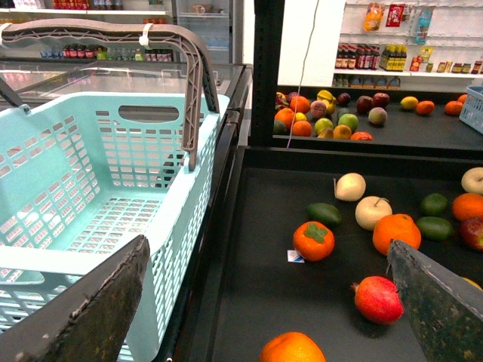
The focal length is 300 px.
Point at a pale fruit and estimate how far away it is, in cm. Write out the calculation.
Position in the image: (373, 207)
Endpoints: (357, 223), (385, 199)
Apparent span = √((385 − 357)² + (223 − 199)²) = 37 px
Actual span ≈ 8.9 cm
Depth = focal length × actual span / apparent span = 300 × 8.9 / 37 = 72.2 cm
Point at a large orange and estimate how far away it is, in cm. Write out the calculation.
Position in the image: (292, 346)
Endpoints: (263, 346), (318, 346)
Apparent span = 318 − 263 = 55 px
Actual span ≈ 7.8 cm
Depth = focal length × actual span / apparent span = 300 × 7.8 / 55 = 42.5 cm
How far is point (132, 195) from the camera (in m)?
0.564
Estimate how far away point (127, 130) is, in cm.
51.7
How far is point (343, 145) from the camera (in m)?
1.032
